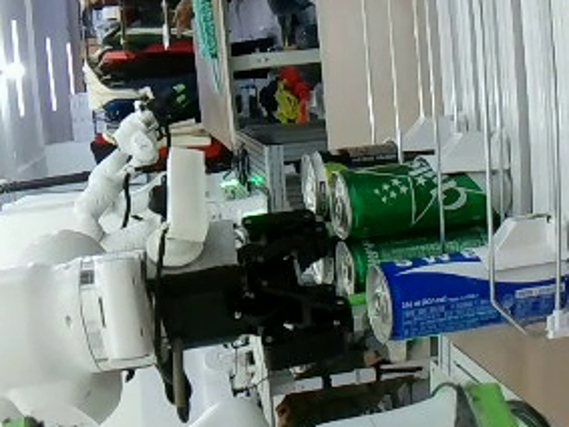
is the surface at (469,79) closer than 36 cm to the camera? No.
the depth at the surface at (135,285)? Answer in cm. 46.7
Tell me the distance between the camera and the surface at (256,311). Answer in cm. 51.6
